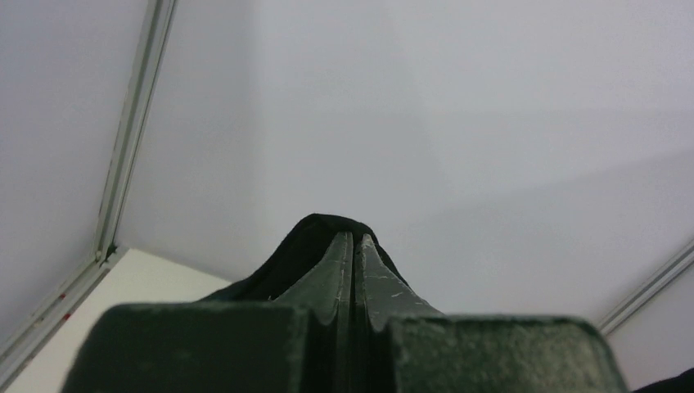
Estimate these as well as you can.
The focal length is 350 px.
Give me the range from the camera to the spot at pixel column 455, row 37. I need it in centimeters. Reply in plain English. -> Around 60.3 centimeters.
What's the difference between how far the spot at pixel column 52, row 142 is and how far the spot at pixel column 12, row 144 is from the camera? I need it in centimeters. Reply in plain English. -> I'd say 6.6 centimeters.
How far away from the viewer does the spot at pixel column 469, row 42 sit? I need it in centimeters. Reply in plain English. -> Around 60.7 centimeters.
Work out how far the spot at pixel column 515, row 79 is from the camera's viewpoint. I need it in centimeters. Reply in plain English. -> Looks like 63.8 centimeters.
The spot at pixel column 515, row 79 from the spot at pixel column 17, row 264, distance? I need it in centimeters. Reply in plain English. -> ~84.1 centimeters
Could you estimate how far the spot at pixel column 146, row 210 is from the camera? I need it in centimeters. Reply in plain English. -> About 73.3 centimeters from the camera.
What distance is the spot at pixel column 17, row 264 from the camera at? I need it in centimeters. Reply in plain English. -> 49.5 centimeters from the camera.
